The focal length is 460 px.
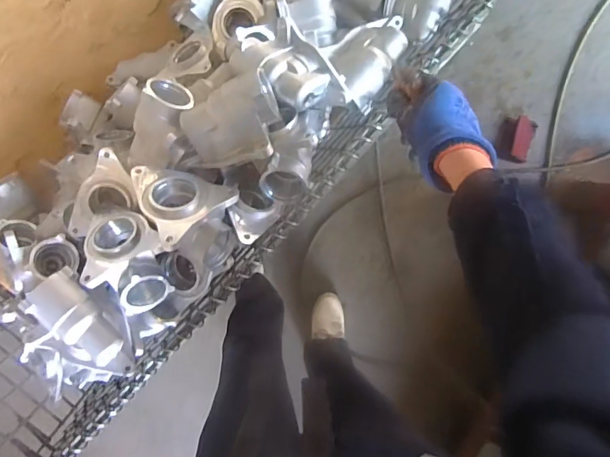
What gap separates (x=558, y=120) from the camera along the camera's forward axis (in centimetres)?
132.9

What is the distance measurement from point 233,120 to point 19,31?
61.5cm

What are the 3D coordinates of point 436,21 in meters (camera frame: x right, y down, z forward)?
(0.227, -0.357, 0.802)

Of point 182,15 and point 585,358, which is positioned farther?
point 182,15

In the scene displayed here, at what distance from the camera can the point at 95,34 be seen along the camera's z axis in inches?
38.24

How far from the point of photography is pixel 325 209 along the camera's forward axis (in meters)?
1.25

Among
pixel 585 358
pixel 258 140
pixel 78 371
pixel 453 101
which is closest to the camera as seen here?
pixel 585 358

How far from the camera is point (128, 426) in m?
1.30

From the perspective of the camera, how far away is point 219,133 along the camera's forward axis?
26.27 inches

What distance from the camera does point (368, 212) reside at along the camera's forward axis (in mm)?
1292

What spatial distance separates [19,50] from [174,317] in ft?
2.13

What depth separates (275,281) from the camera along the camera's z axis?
4.300ft

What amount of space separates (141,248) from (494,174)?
0.53 metres

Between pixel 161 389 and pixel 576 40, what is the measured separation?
1.52 m

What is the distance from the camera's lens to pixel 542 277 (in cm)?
34.8

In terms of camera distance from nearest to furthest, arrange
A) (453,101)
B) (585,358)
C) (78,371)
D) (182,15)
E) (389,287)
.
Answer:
(585,358) → (453,101) → (78,371) → (182,15) → (389,287)

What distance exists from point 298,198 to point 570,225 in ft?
3.04

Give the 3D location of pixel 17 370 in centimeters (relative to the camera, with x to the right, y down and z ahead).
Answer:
(-53.9, 26.7, 87.0)

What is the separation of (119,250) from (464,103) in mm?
532

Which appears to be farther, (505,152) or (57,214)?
(505,152)

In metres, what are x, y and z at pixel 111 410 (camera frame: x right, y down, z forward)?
(-0.296, 0.278, 0.710)

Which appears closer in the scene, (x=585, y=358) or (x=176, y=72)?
(x=585, y=358)

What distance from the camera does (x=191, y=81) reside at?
0.81 metres
